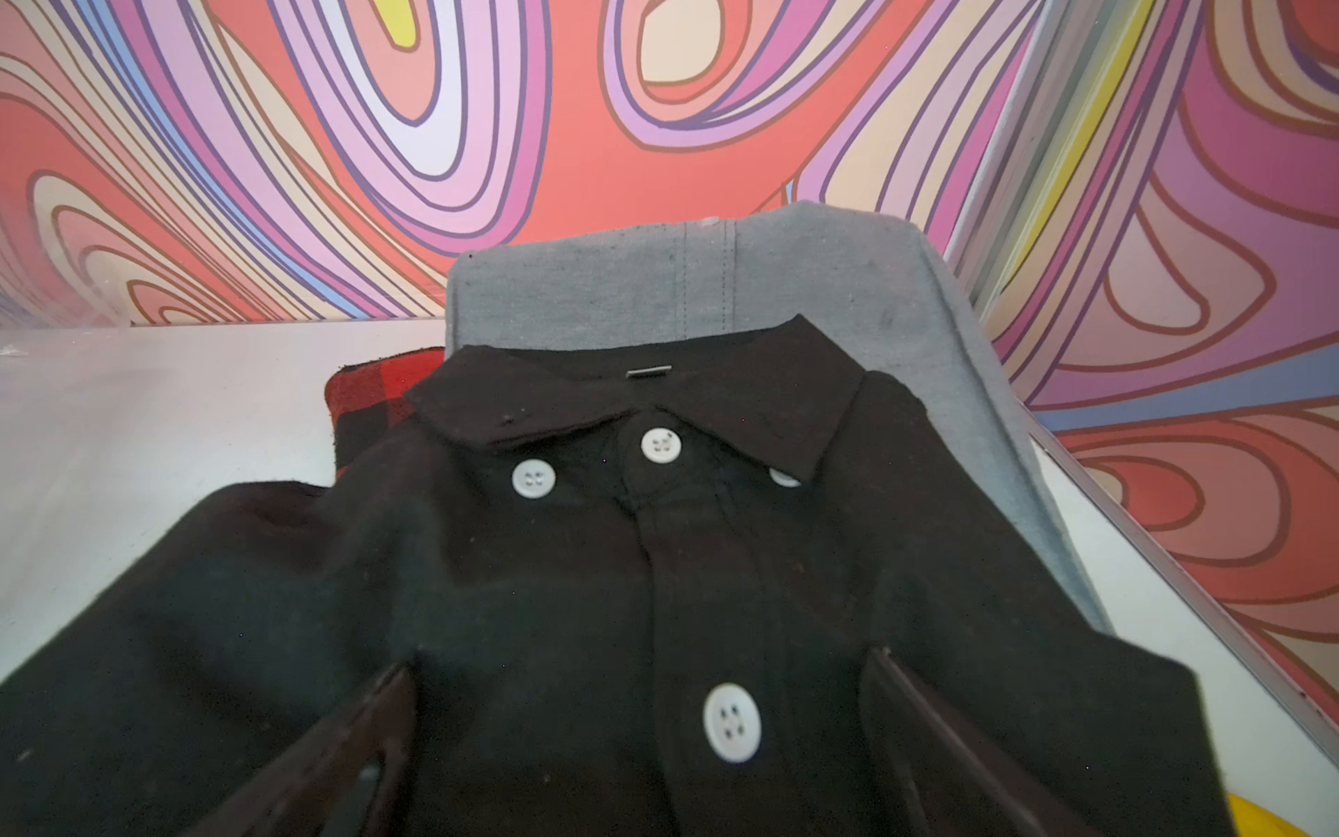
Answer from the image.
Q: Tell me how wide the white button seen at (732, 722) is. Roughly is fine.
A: 1 cm
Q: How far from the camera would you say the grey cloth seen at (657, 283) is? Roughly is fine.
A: 23 cm
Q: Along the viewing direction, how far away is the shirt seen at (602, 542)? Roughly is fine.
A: 12 cm
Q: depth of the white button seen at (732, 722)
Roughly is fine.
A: 9 cm
